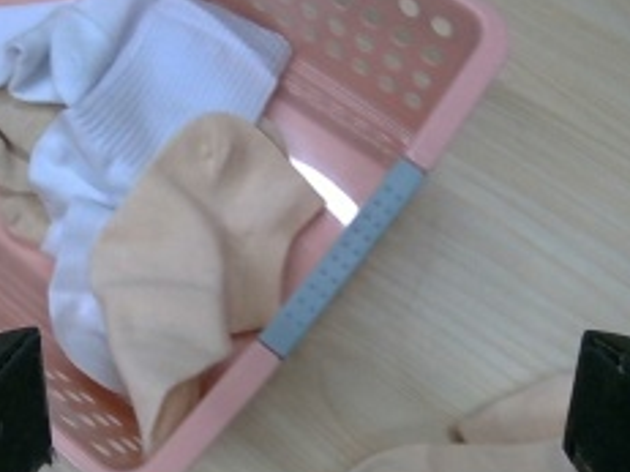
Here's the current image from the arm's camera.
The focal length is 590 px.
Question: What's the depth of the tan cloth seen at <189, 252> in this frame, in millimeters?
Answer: around 241 mm

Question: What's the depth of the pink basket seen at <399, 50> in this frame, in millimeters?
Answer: around 247 mm

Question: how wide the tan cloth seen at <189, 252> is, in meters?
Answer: around 0.074 m

